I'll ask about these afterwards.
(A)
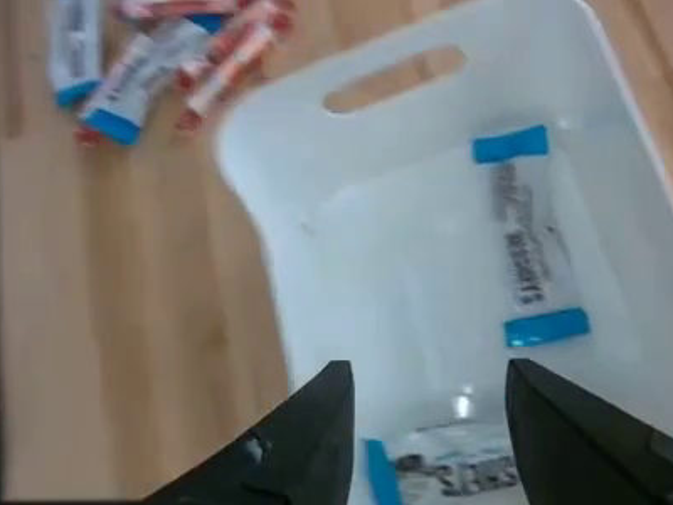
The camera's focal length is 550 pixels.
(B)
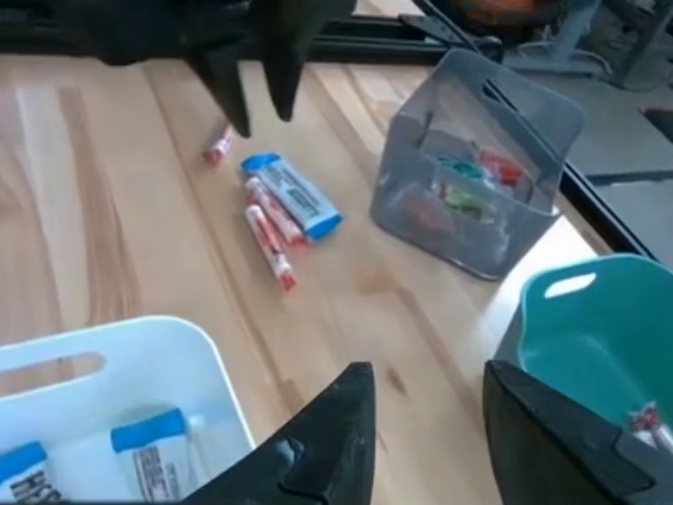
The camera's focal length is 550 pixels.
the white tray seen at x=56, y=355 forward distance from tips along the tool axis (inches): 3.8
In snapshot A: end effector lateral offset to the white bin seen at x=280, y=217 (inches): left by 2.3
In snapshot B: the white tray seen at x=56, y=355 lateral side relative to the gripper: left
